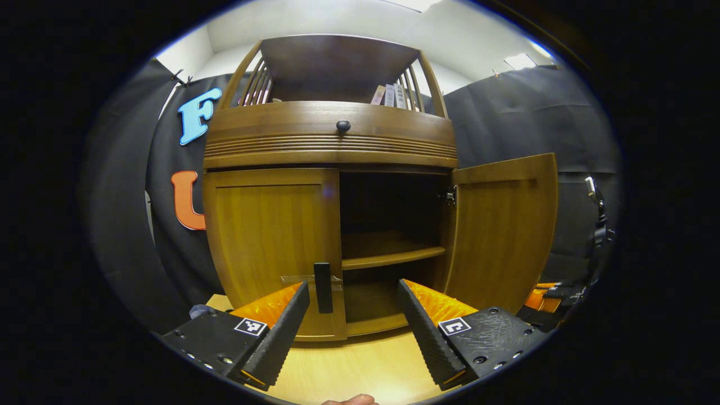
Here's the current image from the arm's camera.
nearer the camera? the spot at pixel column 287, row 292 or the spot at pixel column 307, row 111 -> The spot at pixel column 287, row 292
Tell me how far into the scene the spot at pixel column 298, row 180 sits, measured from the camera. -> ~294 millimeters
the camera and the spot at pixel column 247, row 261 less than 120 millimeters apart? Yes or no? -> No
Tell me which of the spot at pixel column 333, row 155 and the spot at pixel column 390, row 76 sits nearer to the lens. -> The spot at pixel column 333, row 155
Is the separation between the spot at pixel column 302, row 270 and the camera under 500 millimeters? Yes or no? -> Yes
